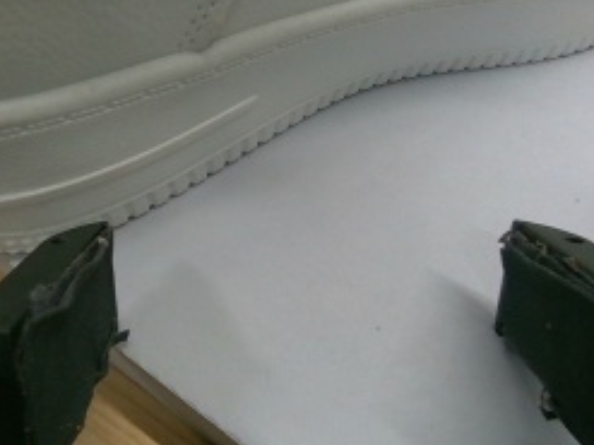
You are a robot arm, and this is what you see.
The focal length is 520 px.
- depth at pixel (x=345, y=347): 10.4 centimeters
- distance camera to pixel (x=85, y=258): 7.8 centimeters
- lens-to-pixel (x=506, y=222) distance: 12.6 centimeters
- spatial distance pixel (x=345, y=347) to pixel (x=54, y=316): 5.8 centimeters
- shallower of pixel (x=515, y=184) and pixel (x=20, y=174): pixel (x=20, y=174)
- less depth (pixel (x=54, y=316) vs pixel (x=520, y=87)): pixel (x=54, y=316)
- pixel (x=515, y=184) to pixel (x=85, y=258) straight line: 10.4 centimeters
